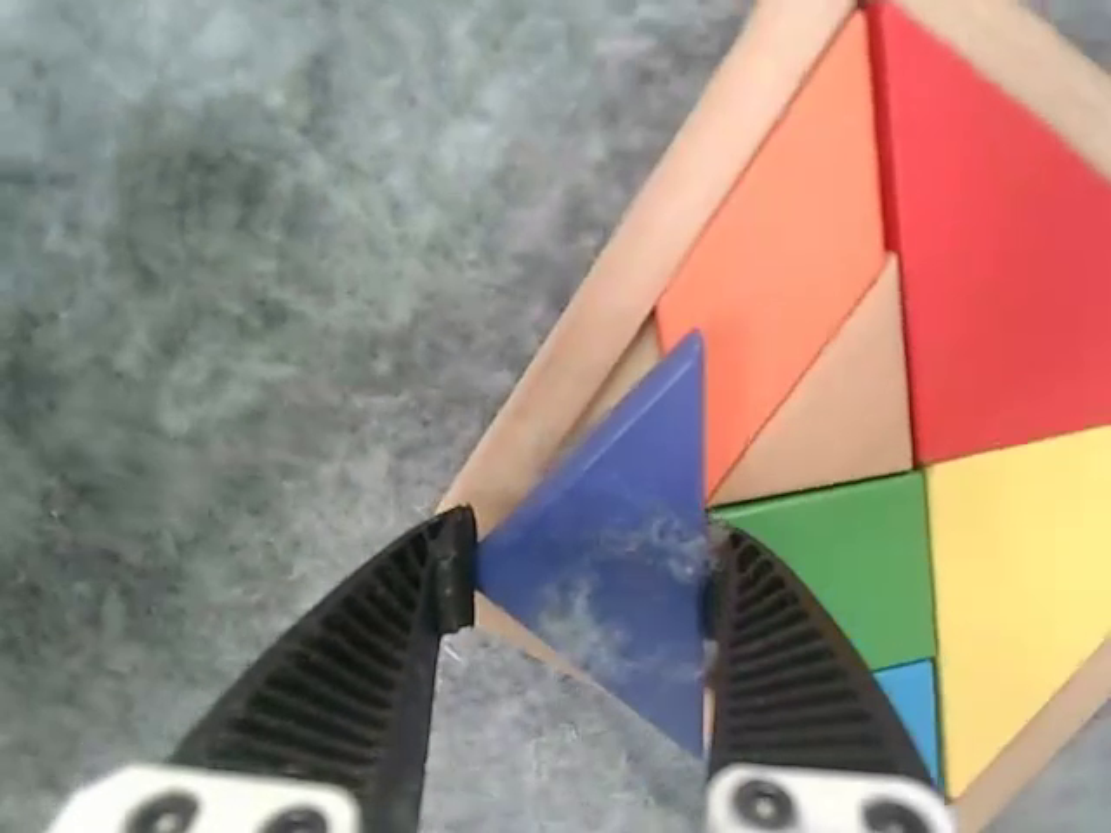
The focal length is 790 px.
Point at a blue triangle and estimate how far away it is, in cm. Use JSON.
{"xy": [615, 488], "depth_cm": 11.3}
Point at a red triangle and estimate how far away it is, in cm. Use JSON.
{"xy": [1009, 262], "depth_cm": 12.2}
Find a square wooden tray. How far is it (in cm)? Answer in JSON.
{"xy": [591, 330], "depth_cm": 12.7}
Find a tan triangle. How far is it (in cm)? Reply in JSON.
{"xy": [834, 417], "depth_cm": 12.8}
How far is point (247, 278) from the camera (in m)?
0.13
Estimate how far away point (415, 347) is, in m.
0.13
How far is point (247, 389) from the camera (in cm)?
13.2
